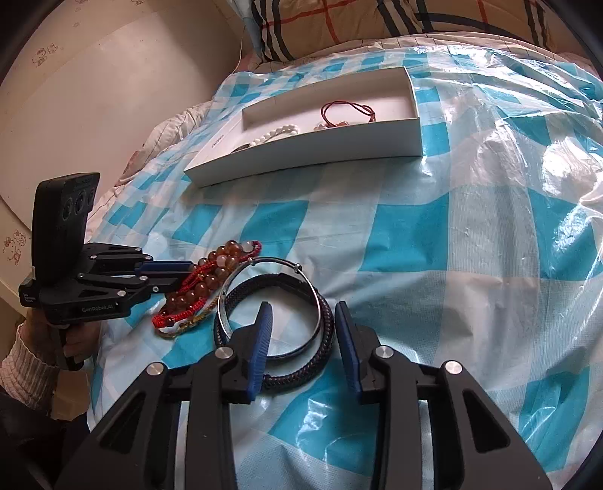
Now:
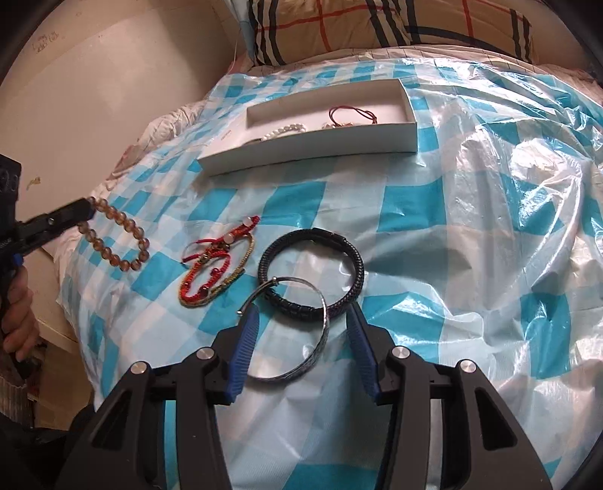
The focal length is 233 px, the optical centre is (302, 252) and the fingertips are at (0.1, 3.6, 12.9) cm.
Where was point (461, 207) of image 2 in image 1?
[471, 243]
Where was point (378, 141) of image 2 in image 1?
[375, 143]
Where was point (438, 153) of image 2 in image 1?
[448, 158]
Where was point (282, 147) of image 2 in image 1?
[270, 154]
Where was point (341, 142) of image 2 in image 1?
[332, 146]
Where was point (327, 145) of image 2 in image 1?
[318, 150]
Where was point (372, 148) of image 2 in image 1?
[367, 153]
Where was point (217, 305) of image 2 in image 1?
[181, 341]
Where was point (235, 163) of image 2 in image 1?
[222, 174]
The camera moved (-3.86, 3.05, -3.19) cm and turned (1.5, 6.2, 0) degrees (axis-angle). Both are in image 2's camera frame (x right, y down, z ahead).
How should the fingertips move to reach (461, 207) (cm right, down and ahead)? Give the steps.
Match in image 1: (471, 243)
Lens distortion: too large to triangulate
Depth by eye ≈ 14.0 cm
Right of the camera ≈ 11.7 cm
Down from the camera ≈ -3.3 cm
From the fingertips = (right, down, depth) - fingertips = (11.7, -3.3, 14.0) - (0.1, 3.6, 12.9) = (11.6, -6.9, 1.1) cm
Is that point where the fingertips would close? no
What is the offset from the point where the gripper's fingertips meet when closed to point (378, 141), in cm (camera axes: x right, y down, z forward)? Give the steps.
Match in image 1: (375, 143)
Lens distortion: too large to triangulate
Depth by eye ≈ 21.0 cm
Right of the camera ≈ 7.8 cm
Down from the camera ≈ -11.4 cm
From the fingertips = (right, down, depth) - fingertips = (7.8, -11.4, 21.0) - (0.1, 3.6, 12.9) = (7.7, -15.0, 8.1) cm
Is that point where the fingertips would close? no
